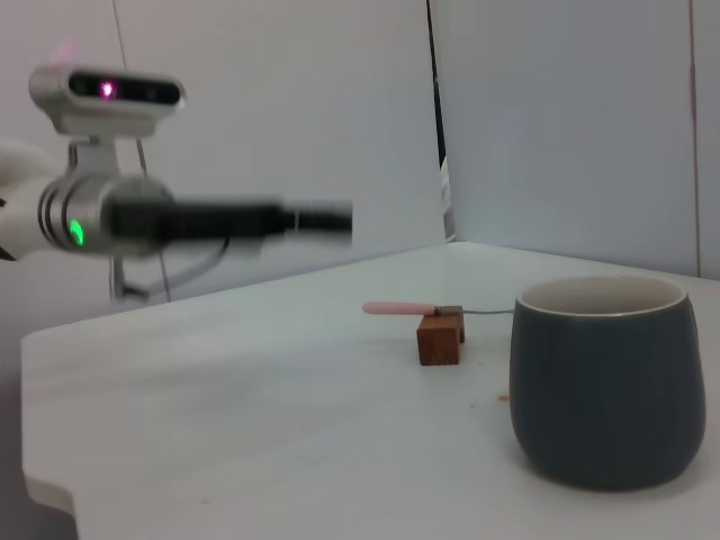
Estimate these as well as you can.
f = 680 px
i need the depth for the spot at 579,316
Use a full sentence.
Judging by eye, the spot at 579,316 is 304 mm from the camera.

What's the distance from my viewpoint to the spot at 504,305? Use a full sentence.
In this image, the depth of the spot at 504,305 is roughly 649 mm.

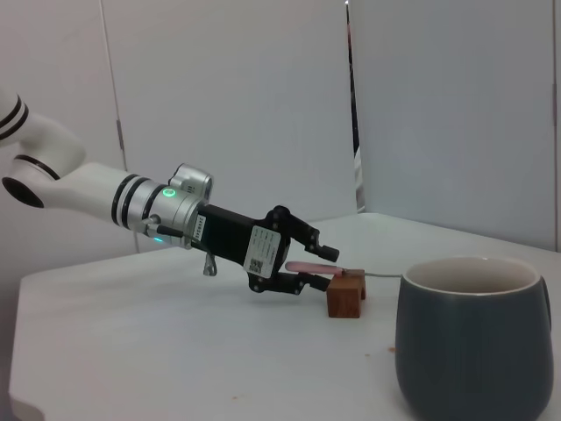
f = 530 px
i need the depth for the spot at 6,152
Use a full sentence.
Judging by eye, the spot at 6,152 is 740 mm from the camera.

What's the distance from my viewpoint to the spot at 375,367? Use a full sentence.
In this image, the depth of the spot at 375,367 is roughly 401 mm.

